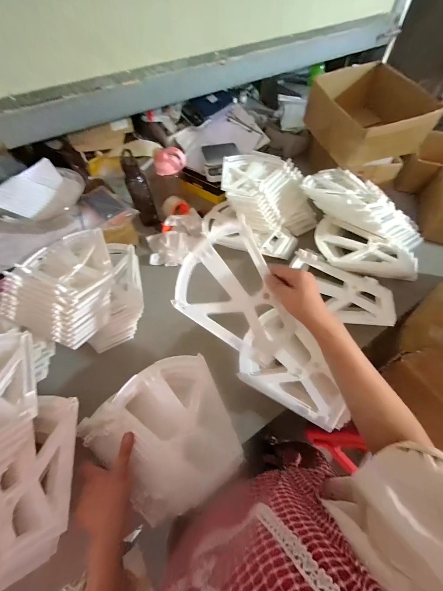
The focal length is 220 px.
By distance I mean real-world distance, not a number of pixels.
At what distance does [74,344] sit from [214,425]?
360mm

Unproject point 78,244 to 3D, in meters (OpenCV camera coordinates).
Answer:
(-0.371, -0.132, 0.582)

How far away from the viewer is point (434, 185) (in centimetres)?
79.2

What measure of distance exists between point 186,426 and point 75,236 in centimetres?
55.4

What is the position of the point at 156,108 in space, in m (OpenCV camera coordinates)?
(-0.260, -0.744, 0.895)

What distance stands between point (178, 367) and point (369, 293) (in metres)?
0.527

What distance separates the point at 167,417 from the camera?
1.473 ft

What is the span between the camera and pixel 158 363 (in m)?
0.504

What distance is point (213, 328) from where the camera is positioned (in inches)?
15.84

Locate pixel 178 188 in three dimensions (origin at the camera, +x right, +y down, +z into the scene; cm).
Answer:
(-16.9, -41.8, 87.8)

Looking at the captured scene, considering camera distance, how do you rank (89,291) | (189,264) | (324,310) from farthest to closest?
(89,291)
(189,264)
(324,310)

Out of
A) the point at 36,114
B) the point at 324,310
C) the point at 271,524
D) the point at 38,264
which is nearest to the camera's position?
the point at 271,524

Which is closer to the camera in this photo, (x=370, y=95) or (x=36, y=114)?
(x=36, y=114)

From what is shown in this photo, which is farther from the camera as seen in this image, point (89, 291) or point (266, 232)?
point (266, 232)

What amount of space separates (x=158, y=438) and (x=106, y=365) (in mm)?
326

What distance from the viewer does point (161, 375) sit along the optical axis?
49.1cm

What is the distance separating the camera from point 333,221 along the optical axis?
0.728 meters

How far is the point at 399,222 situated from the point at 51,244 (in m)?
1.010

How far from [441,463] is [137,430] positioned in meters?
0.464

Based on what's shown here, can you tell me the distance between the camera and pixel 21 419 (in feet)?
1.299

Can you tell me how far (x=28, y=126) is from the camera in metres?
0.684

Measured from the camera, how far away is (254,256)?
1.433 ft

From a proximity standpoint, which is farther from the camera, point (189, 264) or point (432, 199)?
point (432, 199)
